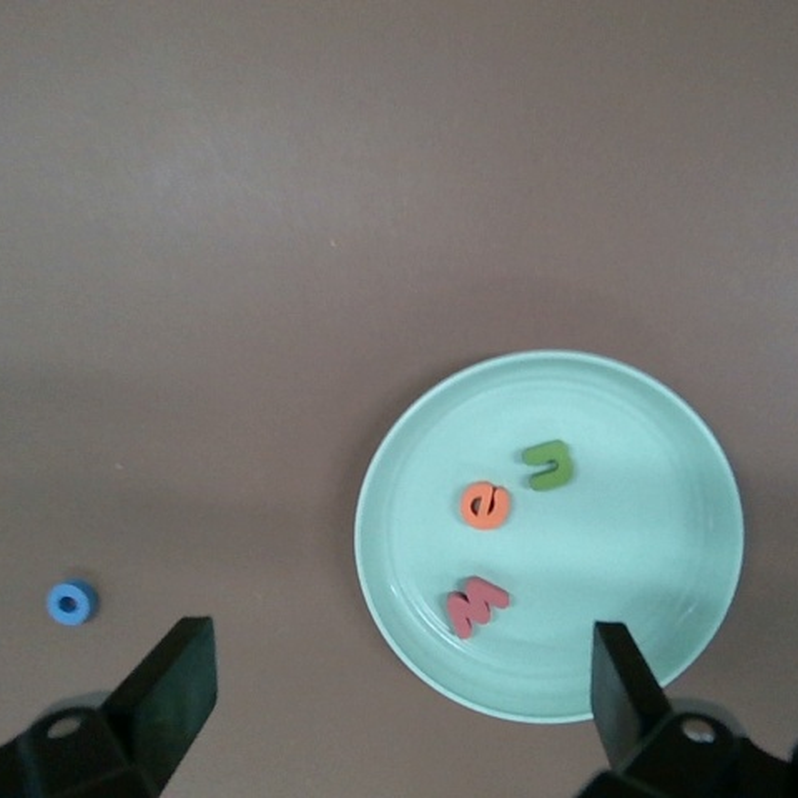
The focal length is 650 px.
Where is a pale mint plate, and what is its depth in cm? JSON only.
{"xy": [634, 544], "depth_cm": 34.9}
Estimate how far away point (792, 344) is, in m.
0.338
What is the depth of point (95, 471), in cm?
36.5
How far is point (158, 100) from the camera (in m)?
0.338
